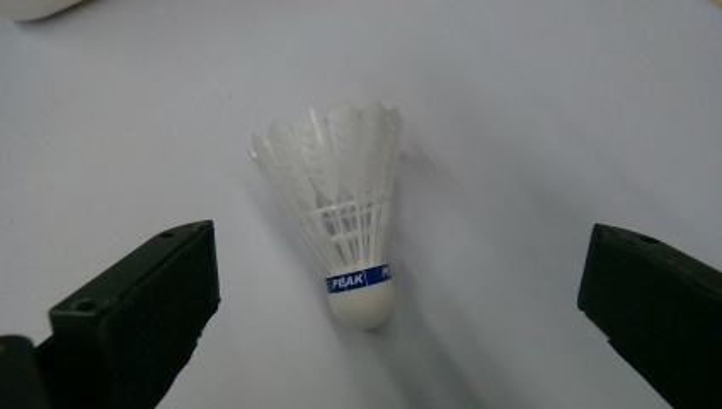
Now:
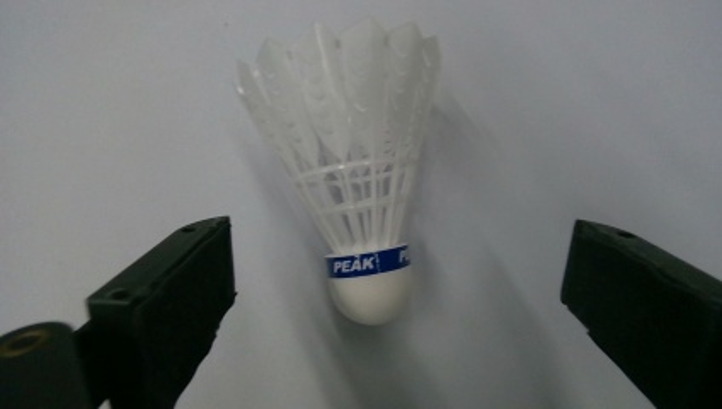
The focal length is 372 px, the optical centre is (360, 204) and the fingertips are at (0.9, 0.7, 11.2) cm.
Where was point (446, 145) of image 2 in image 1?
[415, 183]
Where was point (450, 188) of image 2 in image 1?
[421, 216]
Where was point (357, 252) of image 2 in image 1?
[349, 271]
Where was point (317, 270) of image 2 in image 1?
[318, 290]
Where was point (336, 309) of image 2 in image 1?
[335, 319]
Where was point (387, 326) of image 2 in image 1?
[377, 331]
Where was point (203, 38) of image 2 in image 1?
[211, 108]
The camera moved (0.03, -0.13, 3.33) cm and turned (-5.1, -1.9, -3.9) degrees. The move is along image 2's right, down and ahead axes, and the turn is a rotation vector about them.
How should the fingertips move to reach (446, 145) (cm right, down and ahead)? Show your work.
In image 1: (415, 183)
Lens distortion: small, but there's too little parallax to triangulate reliably
Depth by eye ≈ 13.8 cm
Right of the camera = (x − centre x) × depth ÷ focal length = (446 − 360) × 13.8 ÷ 372 = 3.2 cm
Down from the camera = (y − centre y) × depth ÷ focal length = (145 − 204) × 13.8 ÷ 372 = -2.2 cm
From the fingertips = (right, down, depth) − fingertips = (3.2, -2.2, 13.8) − (0.9, 0.7, 11.2) = (2.3, -2.9, 2.6) cm
If I closed now, would that point be between the fingertips? no
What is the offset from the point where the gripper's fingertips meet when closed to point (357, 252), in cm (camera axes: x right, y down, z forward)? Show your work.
In image 1: (349, 271)
Lens distortion: small
Without the rotation = (349, 271) rotated by (5.1, 1.9, 3.9) degrees = (358, 237)
Parallax in y = 237 − 252 = -15 px
Pixels from centre = 237 − 204 = 33 px
Depth = (focal length × move down − pixels from centre × move ahead) ÷ parallax = (372 × (-0.13) − 33 × 3.33) ÷ (-15) = (-48.36 − 109.89) ÷ (-15) = -158.25 ÷ (-15) = 10.6 cm
Right of the camera = (x − centre x) × depth ÷ focal length = (357 − 360) × 10.6 ÷ 372 = -0.1 cm
Down from the camera = (y − centre y) × depth ÷ focal length = (252 − 204) × 10.6 ÷ 372 = 1.4 cm
From the fingertips = (right, down, depth) − fingertips = (-0.1, 1.4, 10.6) − (0.9, 0.7, 11.2) = (-1.0, 0.7, -0.6) cm
If I closed now, would that point be between the fingertips? yes
